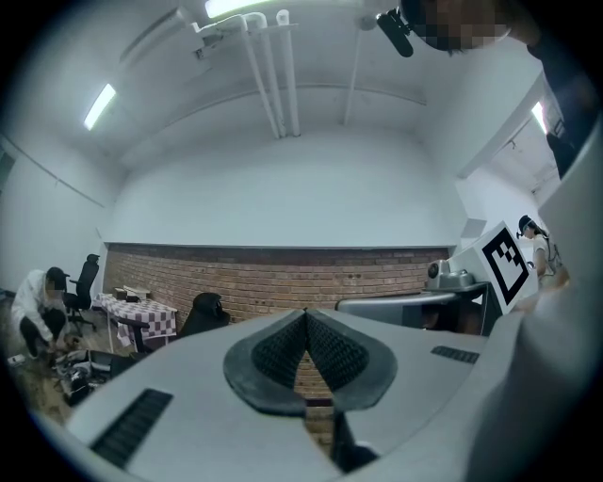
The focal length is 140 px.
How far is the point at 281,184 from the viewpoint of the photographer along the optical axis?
1288 millimetres

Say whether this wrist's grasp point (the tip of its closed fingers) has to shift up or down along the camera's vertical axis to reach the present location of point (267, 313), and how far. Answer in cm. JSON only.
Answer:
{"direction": "down", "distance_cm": 57.1}

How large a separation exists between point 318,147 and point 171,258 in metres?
2.084

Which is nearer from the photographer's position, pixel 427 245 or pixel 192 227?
pixel 427 245

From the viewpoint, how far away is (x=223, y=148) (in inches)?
60.64

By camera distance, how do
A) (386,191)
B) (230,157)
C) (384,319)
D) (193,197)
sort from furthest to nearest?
(230,157) → (193,197) → (386,191) → (384,319)

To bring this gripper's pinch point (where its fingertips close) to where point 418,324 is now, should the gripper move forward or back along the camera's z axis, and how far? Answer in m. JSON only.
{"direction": "back", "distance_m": 0.029}

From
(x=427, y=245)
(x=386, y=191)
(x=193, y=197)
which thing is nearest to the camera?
(x=427, y=245)

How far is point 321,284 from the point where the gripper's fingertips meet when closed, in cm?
108.2

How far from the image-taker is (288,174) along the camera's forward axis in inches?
51.93

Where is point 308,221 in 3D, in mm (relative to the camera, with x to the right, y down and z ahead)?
(49, -141, 1159)

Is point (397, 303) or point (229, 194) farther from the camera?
point (229, 194)

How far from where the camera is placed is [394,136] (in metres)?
1.448

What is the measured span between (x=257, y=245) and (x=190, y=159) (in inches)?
68.48

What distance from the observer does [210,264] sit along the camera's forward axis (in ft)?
4.063

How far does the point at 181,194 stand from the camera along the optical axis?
4.484 ft

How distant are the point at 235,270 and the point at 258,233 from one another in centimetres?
41.6

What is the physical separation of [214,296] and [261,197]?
3.061 ft

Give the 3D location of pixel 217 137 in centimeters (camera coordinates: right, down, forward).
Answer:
(-124.7, -147.8, 163.8)

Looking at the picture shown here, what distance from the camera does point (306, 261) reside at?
1197 mm

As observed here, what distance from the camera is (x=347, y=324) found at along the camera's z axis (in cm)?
7.4

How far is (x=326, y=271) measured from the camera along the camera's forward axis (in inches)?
45.72

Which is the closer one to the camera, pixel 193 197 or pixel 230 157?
pixel 193 197

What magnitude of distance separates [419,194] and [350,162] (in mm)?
786

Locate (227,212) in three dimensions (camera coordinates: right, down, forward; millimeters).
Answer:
(-705, -250, 1237)

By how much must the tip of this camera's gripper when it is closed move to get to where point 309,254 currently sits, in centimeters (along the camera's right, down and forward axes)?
(5.1, 8.3, 110.3)

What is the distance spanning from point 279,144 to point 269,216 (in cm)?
94.2
